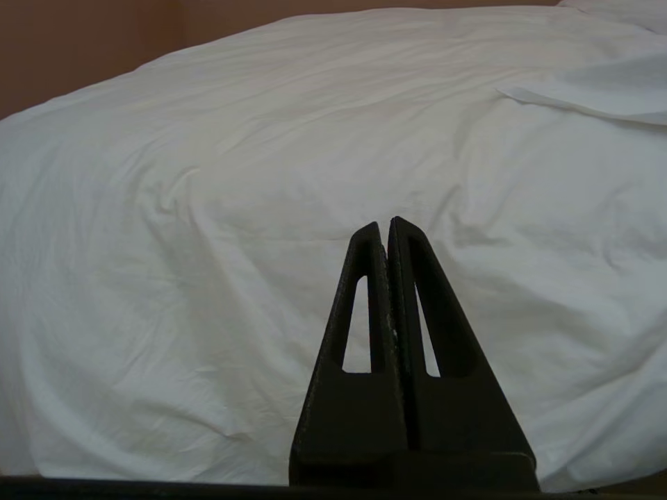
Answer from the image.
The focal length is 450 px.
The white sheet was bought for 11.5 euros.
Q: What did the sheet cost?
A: 11.5 euros
Q: Please report the distance between the lens and the spot at x=114, y=115.
A: 24.6in
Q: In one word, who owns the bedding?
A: Unknown
Q: Depth check: which is nearer the camera, the spot at x=603, y=21 or the white duvet at x=234, y=208?
A: The white duvet at x=234, y=208
Q: how far away is the white duvet at x=234, y=208 from the spot at x=242, y=444
A: 9.7in
Q: At what distance from the camera does the spot at x=451, y=38 appear?
A: 43.5in
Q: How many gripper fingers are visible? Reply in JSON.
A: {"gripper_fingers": 2}
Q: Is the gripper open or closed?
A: The gripper is closed.
